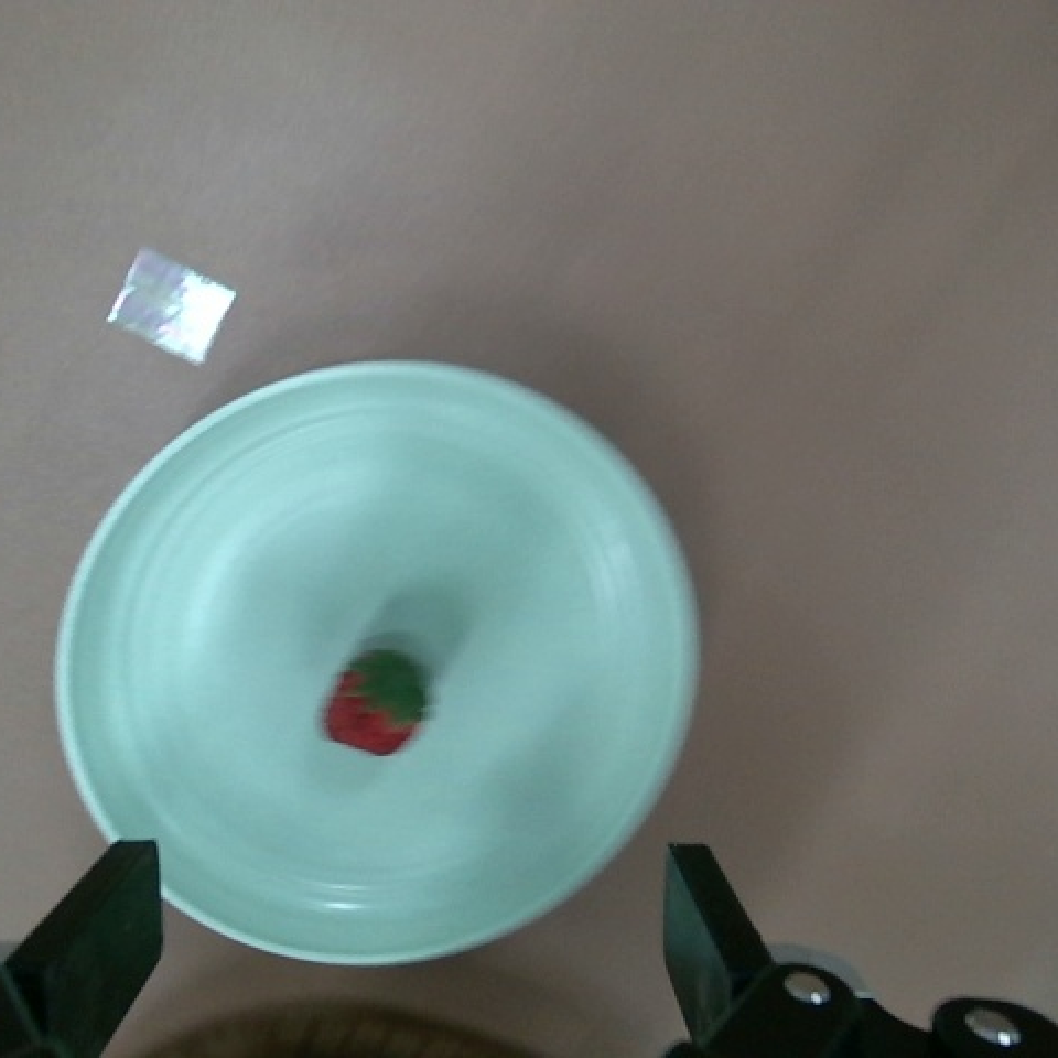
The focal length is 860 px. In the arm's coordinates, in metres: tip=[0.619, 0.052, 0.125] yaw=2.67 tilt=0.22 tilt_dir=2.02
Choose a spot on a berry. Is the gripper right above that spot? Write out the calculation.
Berry: at (380, 699)
Going straight down, the gripper lands at: (376, 659)
Gap right in the picture ~ 0.000 m
Gap up in the picture ~ -0.008 m
Picture right, in the arm's axes = (cos(yaw), sin(yaw)) = (cos(2.67), sin(2.67)) = (-0.891, 0.454)
Picture up, in the arm's axes = (-sin(yaw), cos(yaw)) = (-0.454, -0.891)
Move = gap right * picture right + gap up * picture up = 0.000 * (-0.891, 0.454) + (-0.008) * (-0.454, -0.891) = (0.004, 0.007) m
New position = tip + move = (0.619, 0.052) + (0.004, 0.007) = (0.623, 0.059) m
Length of the move = sqrt(0.004**2 + 0.007**2) = 0.008 m
Lined up (within 0.02 m)? 0.008 < 0.02, so yes
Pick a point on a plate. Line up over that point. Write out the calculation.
Plate: at (199, 552)
Going straight down, the gripper lands at: (376, 659)
Gap right in the picture ~ -0.052 m
Gap up in the picture ~ 0.036 m
Picture right, in the arm's axes = (cos(yaw), sin(yaw)) = (cos(2.67), sin(2.67)) = (-0.891, 0.454)
Picture up, in the arm's axes = (-sin(yaw), cos(yaw)) = (-0.454, -0.891)
Move = gap right * picture right + gap up * picture up = -0.052 * (-0.891, 0.454) + 0.036 * (-0.454, -0.891) = (0.030, -0.056) m
New position = tip + move = (0.619, 0.052) + (0.030, -0.056) = (0.649, -0.004) m
Length of the move = sqrt(0.030**2 + (-0.056)**2) = 0.064 m
Lined up before moving (within 0.02 m)? 0.064 >= 0.02, so no
